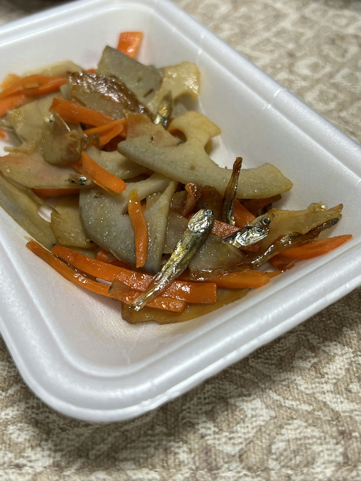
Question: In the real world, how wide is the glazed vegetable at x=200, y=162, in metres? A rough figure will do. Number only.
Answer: 0.02

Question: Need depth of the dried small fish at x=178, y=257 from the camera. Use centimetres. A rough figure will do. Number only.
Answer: 16

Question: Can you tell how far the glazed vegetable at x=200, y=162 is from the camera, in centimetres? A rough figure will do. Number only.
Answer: 17

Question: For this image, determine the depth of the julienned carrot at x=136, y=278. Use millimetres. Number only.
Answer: 159

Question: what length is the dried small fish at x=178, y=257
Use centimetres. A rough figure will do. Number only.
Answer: 3

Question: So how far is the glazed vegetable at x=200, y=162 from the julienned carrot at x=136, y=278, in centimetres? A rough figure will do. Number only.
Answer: 4

